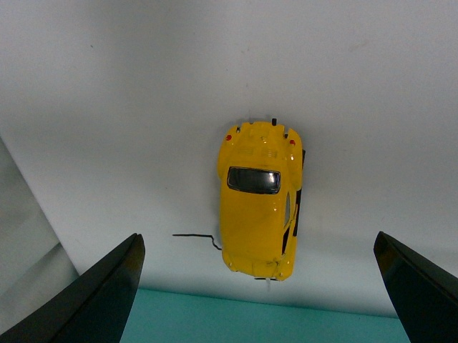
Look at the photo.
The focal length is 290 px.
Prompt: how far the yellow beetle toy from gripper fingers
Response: 3.9 cm

